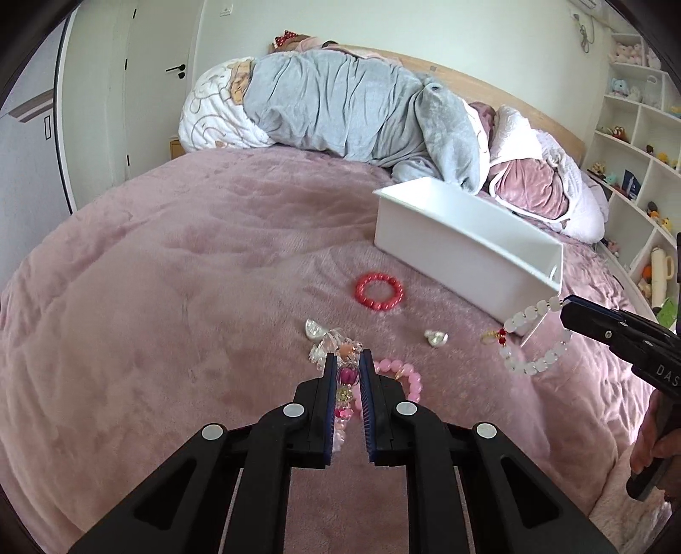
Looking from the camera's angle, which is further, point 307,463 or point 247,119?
point 247,119

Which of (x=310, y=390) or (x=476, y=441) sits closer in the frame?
(x=476, y=441)

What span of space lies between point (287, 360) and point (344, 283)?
5.45 inches

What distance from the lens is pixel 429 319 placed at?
0.312 m

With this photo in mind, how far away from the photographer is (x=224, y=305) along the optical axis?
282 millimetres

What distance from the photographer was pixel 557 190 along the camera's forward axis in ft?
2.367

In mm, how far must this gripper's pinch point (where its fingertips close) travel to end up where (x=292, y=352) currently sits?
137

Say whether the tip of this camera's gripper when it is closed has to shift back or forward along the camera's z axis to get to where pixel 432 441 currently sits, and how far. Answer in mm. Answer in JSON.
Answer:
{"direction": "back", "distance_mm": 67}

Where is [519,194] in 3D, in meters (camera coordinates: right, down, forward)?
(0.634, -0.359, 0.731)

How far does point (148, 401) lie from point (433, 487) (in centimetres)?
24.7

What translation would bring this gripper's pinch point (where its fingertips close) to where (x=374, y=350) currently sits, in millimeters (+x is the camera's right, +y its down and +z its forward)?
(33, 25, 142)

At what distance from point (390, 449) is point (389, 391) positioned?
0.027 meters

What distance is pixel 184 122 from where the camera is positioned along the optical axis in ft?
2.085

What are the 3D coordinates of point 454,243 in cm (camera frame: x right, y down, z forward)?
(14.6, -6.7, 31.6)

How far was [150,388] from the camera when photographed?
187 millimetres

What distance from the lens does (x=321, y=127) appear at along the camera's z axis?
72.2 centimetres

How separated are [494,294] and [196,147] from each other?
960mm

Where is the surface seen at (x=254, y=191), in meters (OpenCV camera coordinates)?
(-0.197, -0.226, 0.526)

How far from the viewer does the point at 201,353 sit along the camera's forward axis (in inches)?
9.08

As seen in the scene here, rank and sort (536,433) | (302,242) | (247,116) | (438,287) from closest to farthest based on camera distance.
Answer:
(536,433) < (438,287) < (302,242) < (247,116)

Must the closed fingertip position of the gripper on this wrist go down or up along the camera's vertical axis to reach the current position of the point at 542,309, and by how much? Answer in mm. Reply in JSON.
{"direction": "up", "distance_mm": 24}

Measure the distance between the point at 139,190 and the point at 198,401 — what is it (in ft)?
1.675

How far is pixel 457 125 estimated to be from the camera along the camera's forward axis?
574 millimetres

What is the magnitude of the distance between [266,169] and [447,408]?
2.218 feet

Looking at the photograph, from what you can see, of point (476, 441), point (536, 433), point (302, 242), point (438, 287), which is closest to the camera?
point (476, 441)

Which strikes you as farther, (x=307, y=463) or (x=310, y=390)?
(x=310, y=390)

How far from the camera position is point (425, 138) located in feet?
2.054
